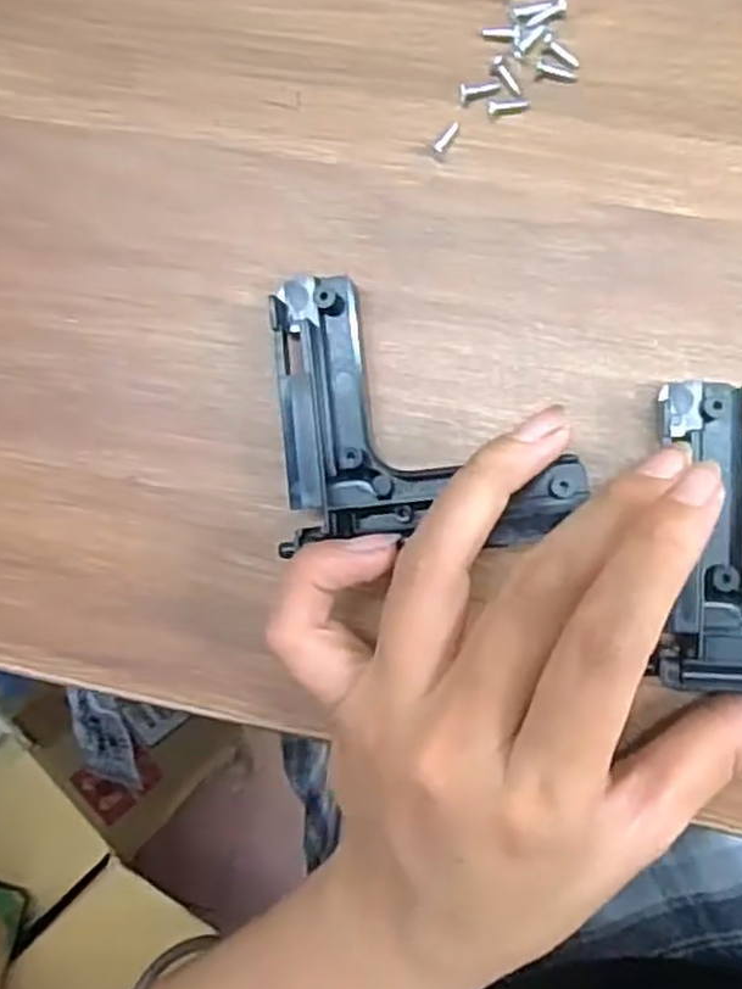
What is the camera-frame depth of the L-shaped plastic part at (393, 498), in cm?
21.7
